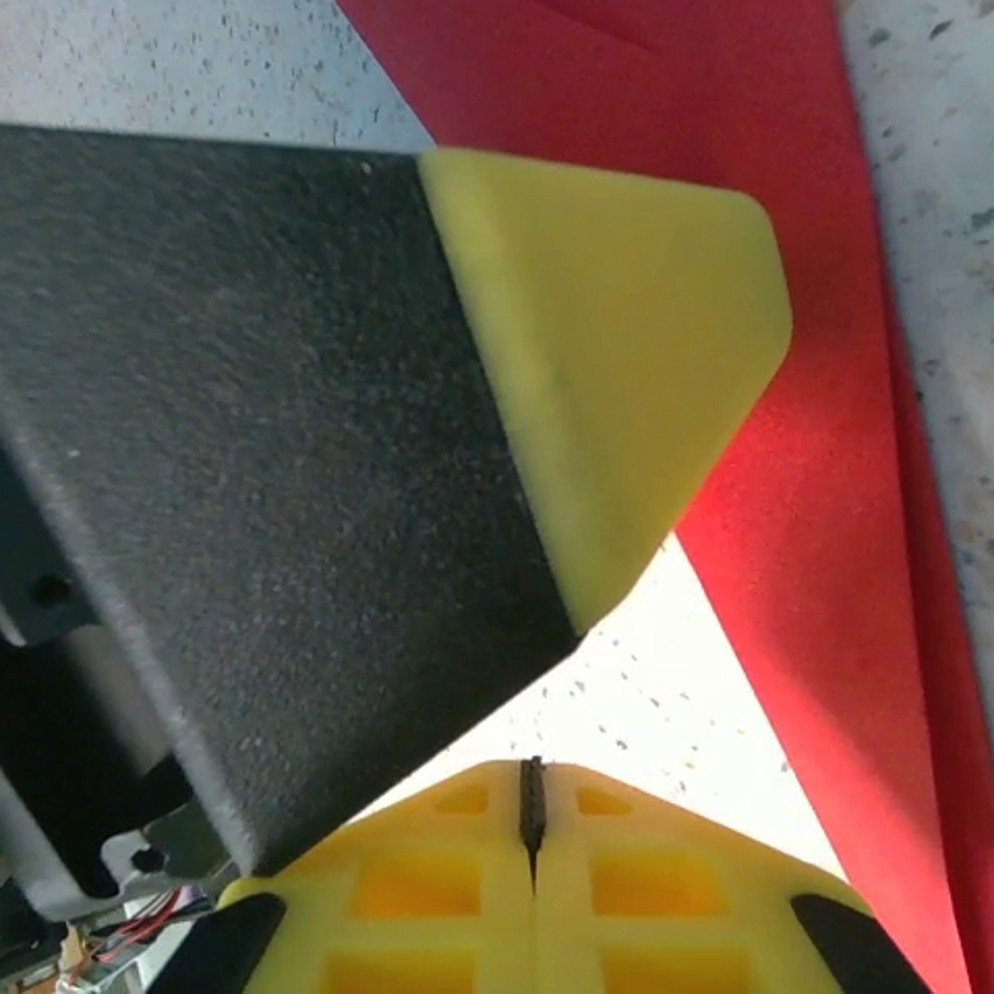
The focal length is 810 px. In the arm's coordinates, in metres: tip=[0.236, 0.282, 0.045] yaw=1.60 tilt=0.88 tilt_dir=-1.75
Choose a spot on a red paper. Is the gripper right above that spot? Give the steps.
Red paper: at (814, 533)
Where the gripper would land: (747, 688)
Offset right in the picture ≈ 0.009 m
Offset up in the picture ≈ 0.026 m
Picture right, in the arm's axes = (cos(yaw), sin(yaw)) = (cos(1.60), sin(1.60)) = (-0.029, 1.000)
Picture up, in the arm's axes = (-sin(yaw), cos(yaw)) = (-1.000, -0.029)
Move = offset right · picture right + offset up · picture up = 0.009 · (-0.029, 1.000) + 0.026 · (-1.000, -0.029) = (-0.026, 0.008) m
Target = tip + move = (0.236, 0.282) + (-0.026, 0.008) = (0.210, 0.290) m
Length of the move = √((-0.026)² + 0.008²) = 0.027 m
Lined up (within 0.02 m)? 0.027 ≥ 0.02, so no
